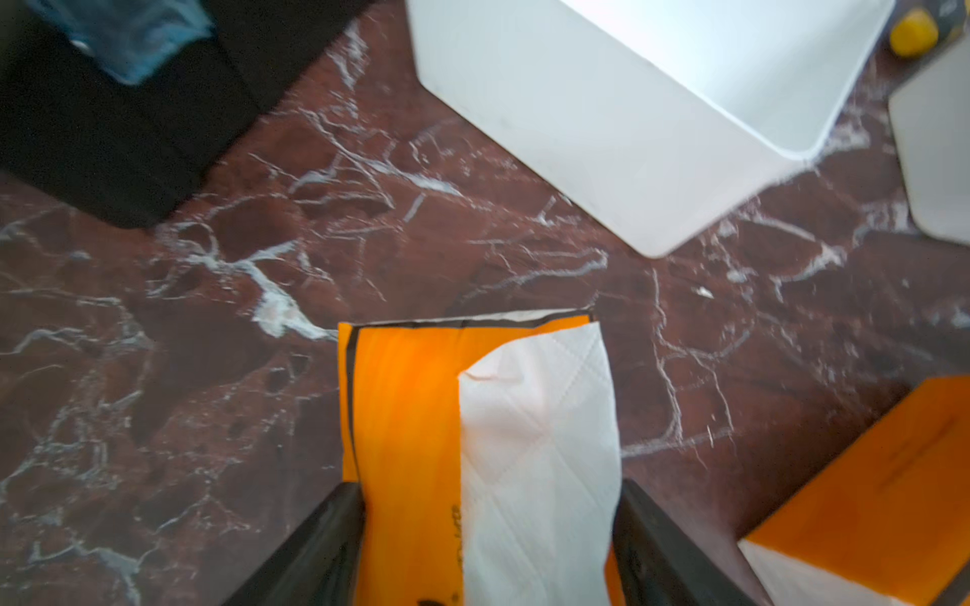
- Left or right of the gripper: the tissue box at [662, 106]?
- From what I can see, right.
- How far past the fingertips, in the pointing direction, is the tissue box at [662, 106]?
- Around 0.095 m to go.
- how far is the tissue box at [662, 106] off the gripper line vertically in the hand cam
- Nudge it 0.092 m up.
